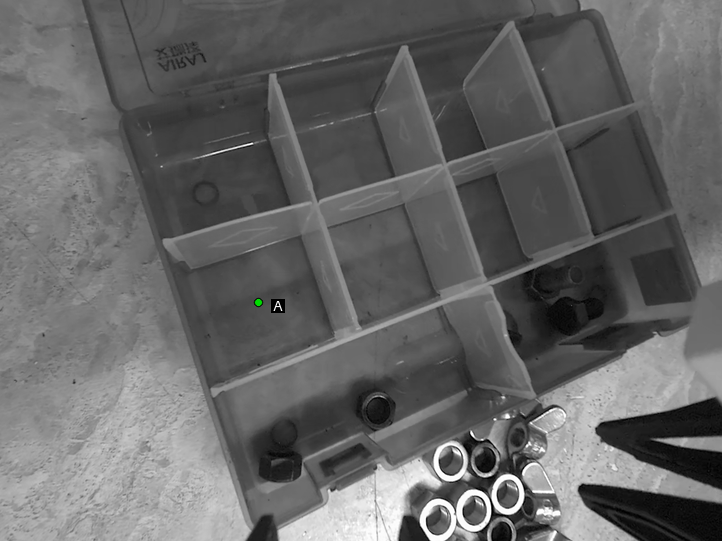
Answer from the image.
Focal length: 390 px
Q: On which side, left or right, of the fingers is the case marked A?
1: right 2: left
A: 2: left
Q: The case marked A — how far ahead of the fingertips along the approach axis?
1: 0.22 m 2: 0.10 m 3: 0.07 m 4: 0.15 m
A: 4: 0.15 m
